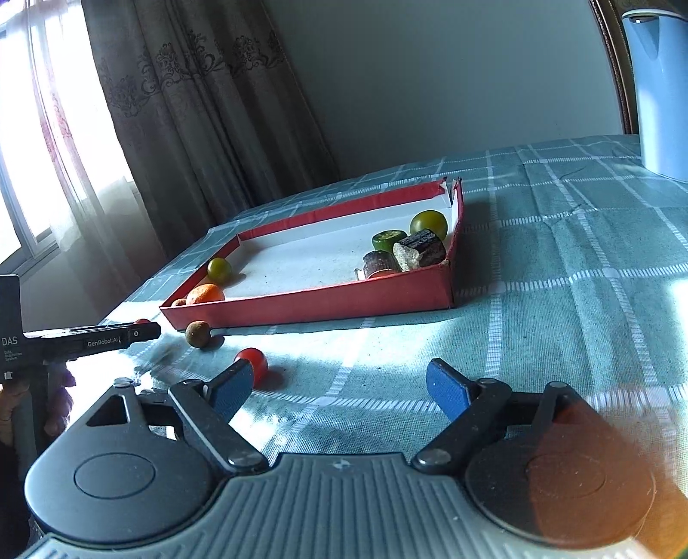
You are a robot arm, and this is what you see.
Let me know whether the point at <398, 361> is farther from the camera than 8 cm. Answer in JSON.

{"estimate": true}

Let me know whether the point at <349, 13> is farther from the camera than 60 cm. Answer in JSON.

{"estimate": true}

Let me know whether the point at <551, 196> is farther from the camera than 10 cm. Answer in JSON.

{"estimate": true}

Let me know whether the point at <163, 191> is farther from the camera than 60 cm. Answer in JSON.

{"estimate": true}

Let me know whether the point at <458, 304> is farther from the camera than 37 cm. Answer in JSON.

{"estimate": false}

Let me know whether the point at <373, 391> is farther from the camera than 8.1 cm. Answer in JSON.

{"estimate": true}

